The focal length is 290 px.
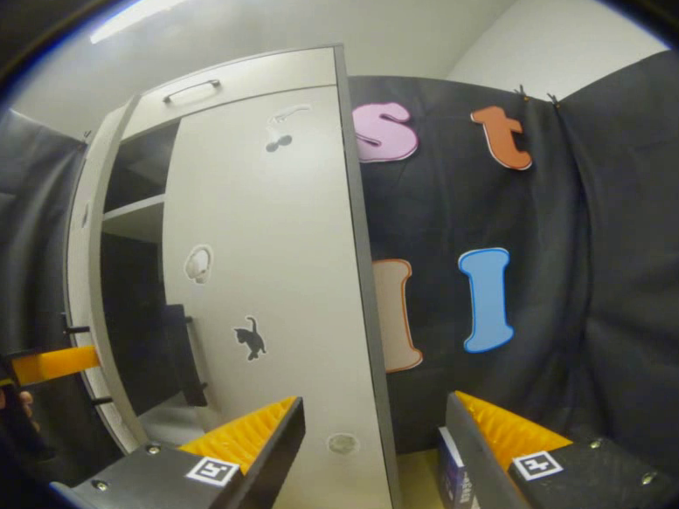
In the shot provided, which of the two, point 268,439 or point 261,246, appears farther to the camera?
point 261,246

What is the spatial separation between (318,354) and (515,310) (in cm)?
57.0

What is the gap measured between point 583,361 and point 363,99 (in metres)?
1.14

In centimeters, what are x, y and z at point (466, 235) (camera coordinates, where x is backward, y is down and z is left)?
(-62.9, -5.9, -30.9)

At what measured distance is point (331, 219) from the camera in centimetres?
31.6

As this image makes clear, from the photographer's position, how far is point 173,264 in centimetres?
32.1

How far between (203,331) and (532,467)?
354 mm

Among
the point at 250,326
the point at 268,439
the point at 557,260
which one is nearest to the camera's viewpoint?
the point at 268,439

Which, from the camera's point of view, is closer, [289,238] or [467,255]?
[289,238]

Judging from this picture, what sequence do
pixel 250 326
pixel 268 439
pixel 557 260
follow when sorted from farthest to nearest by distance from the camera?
pixel 557 260, pixel 250 326, pixel 268 439

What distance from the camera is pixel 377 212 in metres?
0.65

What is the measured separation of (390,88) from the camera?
0.71 meters

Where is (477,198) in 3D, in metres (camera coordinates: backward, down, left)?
(-0.632, -0.171, -0.346)

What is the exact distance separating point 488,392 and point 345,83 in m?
0.86

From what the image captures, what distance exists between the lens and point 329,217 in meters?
0.32

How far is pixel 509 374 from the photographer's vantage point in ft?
1.93

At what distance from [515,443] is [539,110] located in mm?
1062

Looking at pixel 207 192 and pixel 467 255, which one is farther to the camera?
pixel 467 255

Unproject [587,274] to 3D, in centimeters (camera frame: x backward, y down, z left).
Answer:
(-56.6, 4.3, -71.7)

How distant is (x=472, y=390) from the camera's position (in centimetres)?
59.4

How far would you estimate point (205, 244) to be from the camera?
12.66 inches

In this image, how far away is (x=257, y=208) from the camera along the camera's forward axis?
1.061 feet

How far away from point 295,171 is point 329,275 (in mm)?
151
